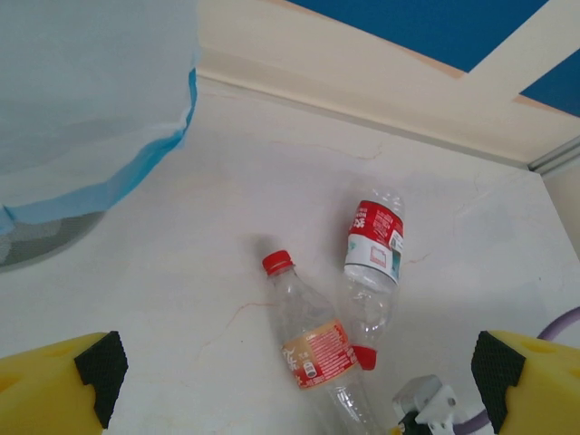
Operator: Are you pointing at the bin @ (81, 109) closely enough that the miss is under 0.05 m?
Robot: nope
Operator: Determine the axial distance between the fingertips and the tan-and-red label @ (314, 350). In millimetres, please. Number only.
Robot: 167
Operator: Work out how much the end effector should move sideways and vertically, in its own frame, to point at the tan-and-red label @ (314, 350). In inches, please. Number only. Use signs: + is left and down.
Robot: [-0.7, 6.9]
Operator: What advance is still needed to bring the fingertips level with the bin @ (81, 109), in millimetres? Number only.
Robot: 82
